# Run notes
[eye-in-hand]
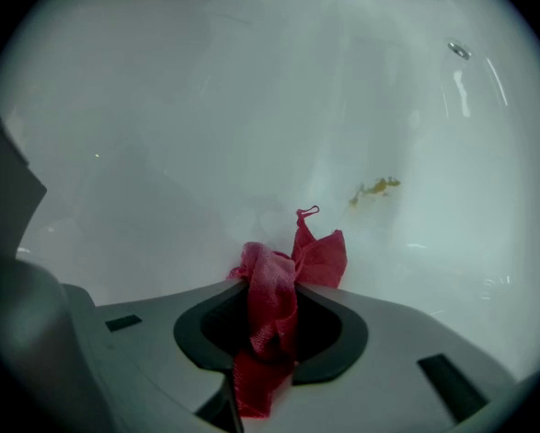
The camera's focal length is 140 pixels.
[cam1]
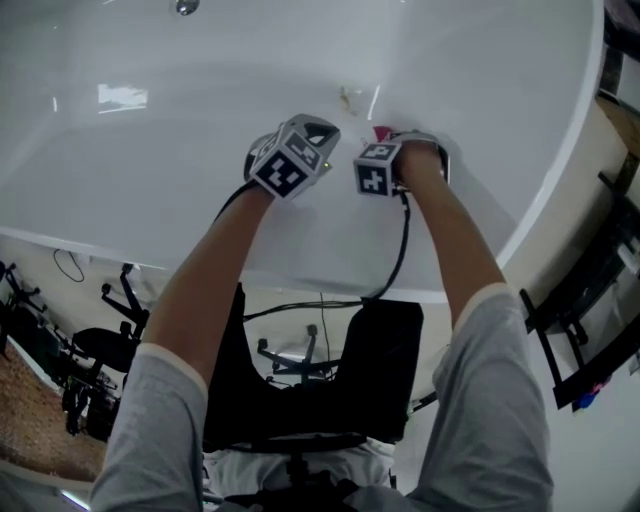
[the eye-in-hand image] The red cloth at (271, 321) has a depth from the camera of 8.0 centimetres.
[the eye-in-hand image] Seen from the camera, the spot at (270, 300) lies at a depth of 8.3 centimetres.
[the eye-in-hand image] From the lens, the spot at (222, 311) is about 6.6 centimetres away.
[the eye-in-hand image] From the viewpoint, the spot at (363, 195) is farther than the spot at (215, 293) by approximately 12.3 centimetres.
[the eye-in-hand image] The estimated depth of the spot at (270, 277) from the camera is 8.9 centimetres.
